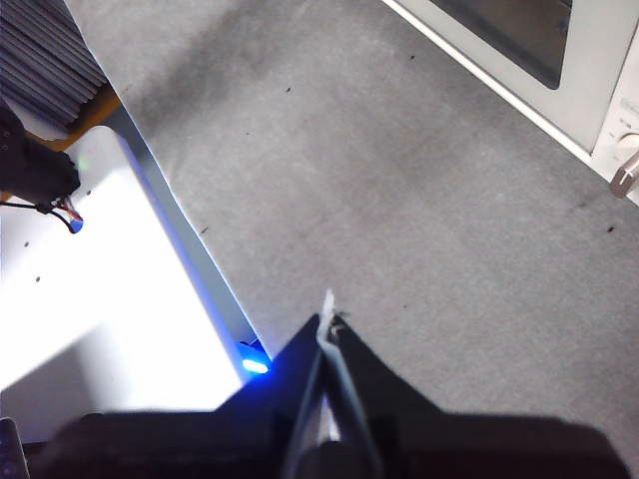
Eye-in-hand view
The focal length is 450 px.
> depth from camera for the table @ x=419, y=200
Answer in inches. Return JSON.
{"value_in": 14}
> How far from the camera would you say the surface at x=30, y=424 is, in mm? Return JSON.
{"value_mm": 427}
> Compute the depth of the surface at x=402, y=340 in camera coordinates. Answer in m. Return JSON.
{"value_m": 0.34}
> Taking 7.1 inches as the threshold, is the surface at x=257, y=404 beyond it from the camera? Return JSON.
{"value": false}
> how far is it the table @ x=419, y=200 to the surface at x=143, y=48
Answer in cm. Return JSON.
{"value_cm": 39}
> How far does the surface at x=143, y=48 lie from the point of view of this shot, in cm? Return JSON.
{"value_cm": 53}
